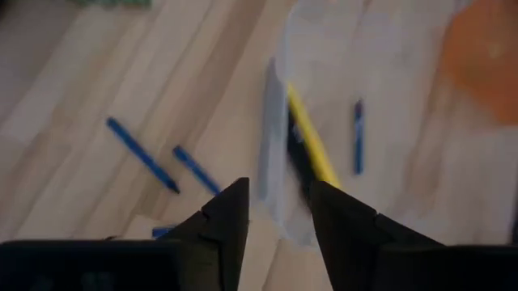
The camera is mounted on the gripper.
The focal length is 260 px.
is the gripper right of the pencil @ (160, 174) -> yes
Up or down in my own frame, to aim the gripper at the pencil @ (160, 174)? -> down
